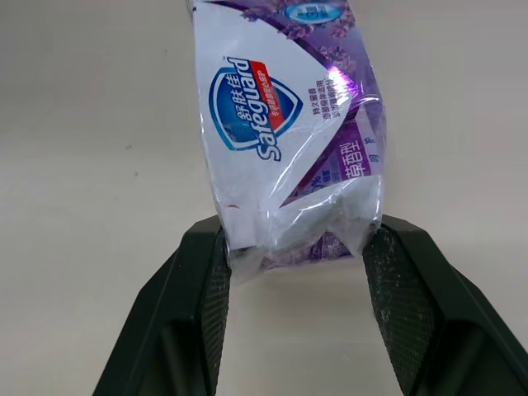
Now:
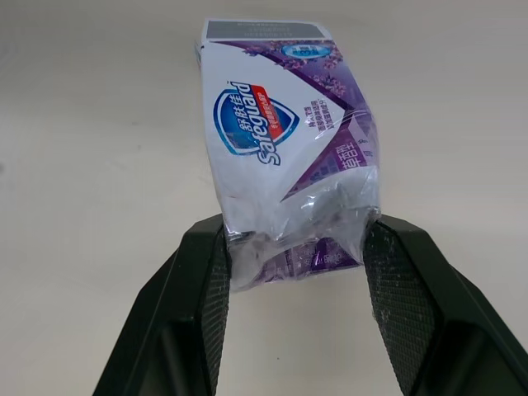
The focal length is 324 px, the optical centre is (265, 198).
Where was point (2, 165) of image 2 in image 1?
out of view
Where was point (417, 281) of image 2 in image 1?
on the gripper
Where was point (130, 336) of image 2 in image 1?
on the gripper
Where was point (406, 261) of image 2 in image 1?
on the gripper
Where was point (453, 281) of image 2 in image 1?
on the gripper
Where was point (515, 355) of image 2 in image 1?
on the gripper
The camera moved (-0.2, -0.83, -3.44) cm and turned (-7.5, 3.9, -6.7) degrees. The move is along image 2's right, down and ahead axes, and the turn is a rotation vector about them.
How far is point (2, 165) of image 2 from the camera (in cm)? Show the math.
In image 1: out of view, so can't triangulate
Depth ~ 14.6 cm
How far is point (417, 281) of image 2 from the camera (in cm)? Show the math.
In image 1: it moves with the camera, so can't triangulate
Depth ~ 6.5 cm
